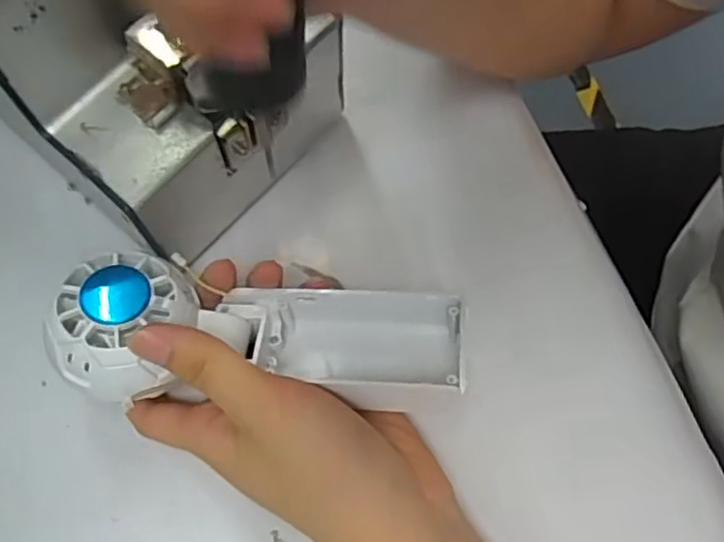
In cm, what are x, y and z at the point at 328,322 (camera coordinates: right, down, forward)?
(-1.5, 2.3, 29.9)

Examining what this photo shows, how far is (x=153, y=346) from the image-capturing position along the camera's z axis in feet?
0.825

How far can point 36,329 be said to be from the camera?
1.086 ft

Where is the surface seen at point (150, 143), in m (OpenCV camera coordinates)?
(-0.085, -0.051, 0.272)

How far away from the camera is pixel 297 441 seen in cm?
24.5

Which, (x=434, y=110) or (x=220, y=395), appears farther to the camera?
(x=434, y=110)

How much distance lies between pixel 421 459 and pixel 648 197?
1.564ft

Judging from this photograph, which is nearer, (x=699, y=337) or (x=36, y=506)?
(x=36, y=506)

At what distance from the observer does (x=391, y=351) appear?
29.5 centimetres

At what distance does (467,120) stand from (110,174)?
0.189m

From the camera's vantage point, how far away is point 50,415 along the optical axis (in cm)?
31.3

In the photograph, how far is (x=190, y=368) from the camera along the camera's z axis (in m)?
0.251

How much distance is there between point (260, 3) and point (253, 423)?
5.75 inches

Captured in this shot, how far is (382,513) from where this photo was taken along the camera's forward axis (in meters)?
0.240

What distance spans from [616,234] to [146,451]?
53.8cm

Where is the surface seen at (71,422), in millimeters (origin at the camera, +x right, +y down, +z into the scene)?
(-135, 71, 312)

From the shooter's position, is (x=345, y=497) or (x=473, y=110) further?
(x=473, y=110)

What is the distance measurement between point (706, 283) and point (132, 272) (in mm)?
349

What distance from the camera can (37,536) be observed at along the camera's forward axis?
0.285 metres

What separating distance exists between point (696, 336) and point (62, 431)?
353 mm

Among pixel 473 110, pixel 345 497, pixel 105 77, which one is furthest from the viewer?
pixel 473 110

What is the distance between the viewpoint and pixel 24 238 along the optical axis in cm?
35.4

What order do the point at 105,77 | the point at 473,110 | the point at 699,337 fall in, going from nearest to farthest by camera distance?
1. the point at 105,77
2. the point at 473,110
3. the point at 699,337
